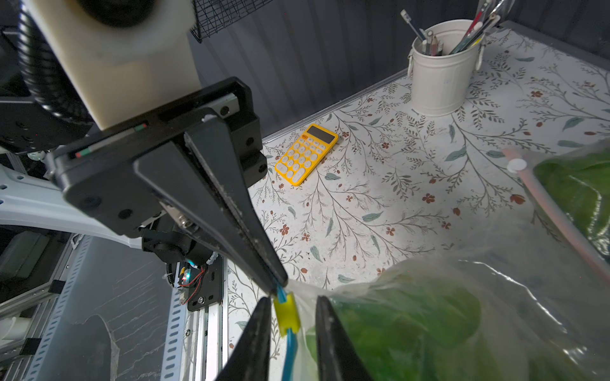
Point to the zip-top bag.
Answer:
(495,296)

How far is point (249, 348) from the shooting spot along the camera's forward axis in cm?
6.6

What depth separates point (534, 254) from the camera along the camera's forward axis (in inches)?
10.25

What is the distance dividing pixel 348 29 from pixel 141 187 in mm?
538

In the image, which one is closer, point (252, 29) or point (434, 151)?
point (434, 151)

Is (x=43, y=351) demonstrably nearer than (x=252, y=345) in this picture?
No

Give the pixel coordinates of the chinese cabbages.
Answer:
(396, 329)

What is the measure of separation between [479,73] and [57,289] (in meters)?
1.08

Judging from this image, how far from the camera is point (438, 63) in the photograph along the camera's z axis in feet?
1.09

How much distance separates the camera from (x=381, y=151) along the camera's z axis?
416 millimetres

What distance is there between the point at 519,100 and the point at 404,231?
0.29 m

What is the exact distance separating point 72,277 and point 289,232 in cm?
62.7

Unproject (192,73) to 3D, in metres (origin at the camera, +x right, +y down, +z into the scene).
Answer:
(-0.053, -0.054, 0.109)

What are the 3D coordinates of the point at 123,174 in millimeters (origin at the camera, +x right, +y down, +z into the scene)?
(-76, -5, 94)

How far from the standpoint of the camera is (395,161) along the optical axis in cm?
39.3

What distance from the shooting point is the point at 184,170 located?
0.10 meters

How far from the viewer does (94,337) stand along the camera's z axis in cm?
44.4

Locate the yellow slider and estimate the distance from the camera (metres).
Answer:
[286, 317], 0.090 metres

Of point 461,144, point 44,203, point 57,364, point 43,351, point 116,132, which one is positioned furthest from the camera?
point 43,351

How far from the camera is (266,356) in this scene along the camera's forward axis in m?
0.08
